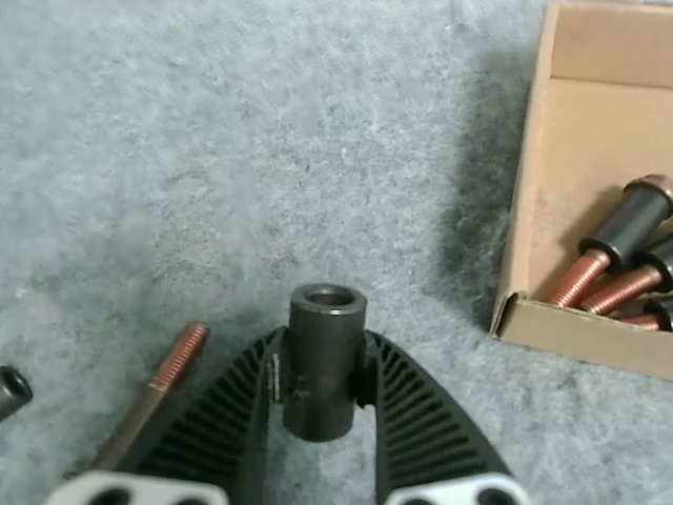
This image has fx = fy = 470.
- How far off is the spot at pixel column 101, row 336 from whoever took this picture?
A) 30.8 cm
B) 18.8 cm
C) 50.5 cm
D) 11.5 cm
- B
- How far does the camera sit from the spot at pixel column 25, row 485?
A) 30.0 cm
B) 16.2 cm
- B
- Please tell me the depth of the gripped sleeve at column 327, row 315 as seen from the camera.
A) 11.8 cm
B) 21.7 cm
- A
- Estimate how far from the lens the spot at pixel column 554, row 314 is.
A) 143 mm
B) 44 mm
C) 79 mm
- A
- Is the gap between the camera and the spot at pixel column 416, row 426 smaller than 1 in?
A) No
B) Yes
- A
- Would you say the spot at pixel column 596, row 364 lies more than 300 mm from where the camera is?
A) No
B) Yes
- A
